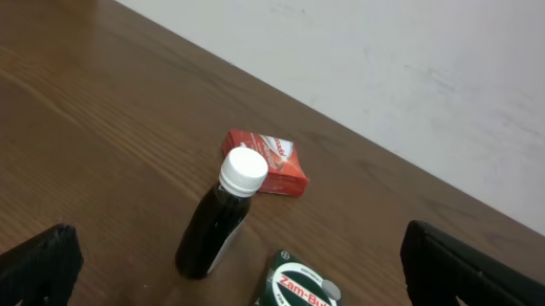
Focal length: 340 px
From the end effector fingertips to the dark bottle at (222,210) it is 13.6 cm.
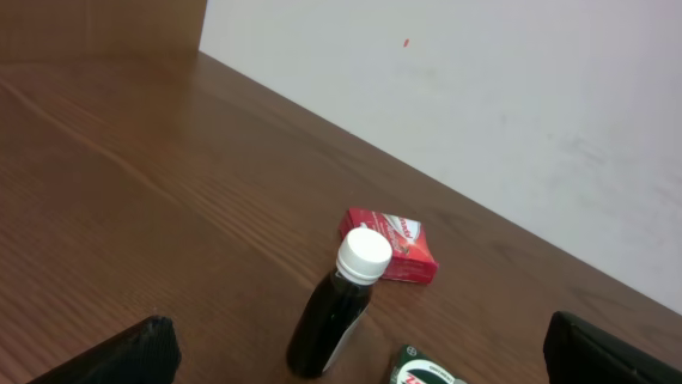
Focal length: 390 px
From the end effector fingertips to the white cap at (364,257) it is 12.2 cm.
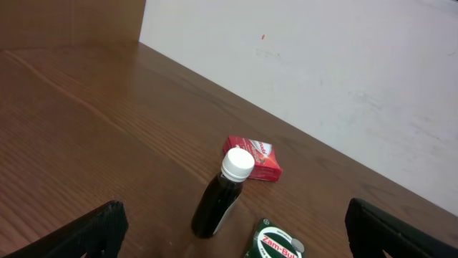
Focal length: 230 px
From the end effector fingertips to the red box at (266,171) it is 28.9 cm.
